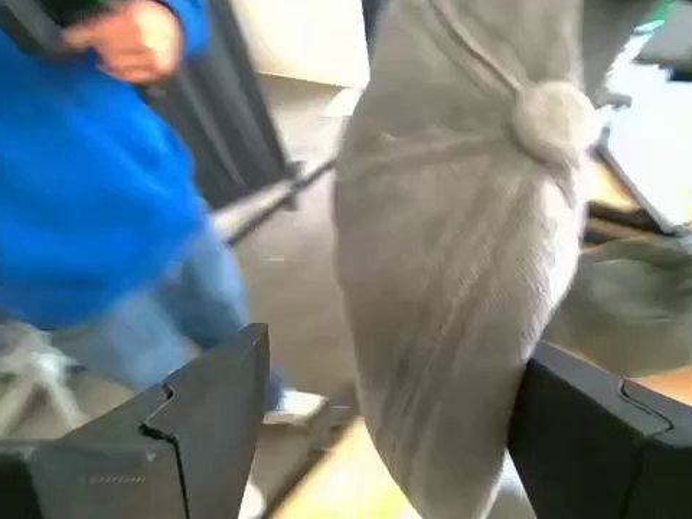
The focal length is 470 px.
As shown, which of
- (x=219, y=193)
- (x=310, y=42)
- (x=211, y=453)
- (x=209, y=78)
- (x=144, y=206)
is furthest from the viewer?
(x=310, y=42)

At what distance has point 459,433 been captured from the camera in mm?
85

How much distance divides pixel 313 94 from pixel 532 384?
3665 mm

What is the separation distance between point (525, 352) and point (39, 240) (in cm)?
74.9

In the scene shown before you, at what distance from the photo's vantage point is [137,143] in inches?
27.86

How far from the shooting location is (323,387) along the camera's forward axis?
159.3cm

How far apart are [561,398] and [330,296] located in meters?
1.846

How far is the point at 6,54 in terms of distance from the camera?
55.4cm

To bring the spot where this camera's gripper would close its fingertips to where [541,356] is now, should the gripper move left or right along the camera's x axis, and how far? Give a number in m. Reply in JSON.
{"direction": "right", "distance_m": 0.027}

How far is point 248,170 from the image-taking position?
2.455 meters

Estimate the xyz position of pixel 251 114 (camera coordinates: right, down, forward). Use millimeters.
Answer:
(-462, -708, 2270)

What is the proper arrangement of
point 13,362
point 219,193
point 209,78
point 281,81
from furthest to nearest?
point 281,81 > point 219,193 > point 209,78 > point 13,362

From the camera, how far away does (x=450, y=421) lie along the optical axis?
8.5cm

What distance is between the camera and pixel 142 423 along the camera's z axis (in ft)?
0.197

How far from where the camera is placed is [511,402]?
89 millimetres

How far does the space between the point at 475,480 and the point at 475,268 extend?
0.042 metres

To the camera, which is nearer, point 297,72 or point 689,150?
point 689,150

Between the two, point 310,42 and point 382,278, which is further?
point 310,42

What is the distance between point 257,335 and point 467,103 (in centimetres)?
5.9

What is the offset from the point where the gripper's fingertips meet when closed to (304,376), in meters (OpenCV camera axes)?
(-0.154, 0.396, 1.532)

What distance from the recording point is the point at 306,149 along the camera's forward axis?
291.0cm

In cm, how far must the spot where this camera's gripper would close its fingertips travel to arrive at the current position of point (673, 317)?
48.6

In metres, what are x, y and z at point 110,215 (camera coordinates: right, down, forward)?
(-0.363, -0.068, 0.707)

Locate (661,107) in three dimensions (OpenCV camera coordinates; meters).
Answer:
(0.589, -0.285, 0.876)

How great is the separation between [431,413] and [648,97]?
1060mm

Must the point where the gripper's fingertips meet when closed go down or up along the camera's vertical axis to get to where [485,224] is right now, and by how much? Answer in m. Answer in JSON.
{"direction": "up", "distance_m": 0.025}

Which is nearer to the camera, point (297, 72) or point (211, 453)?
point (211, 453)
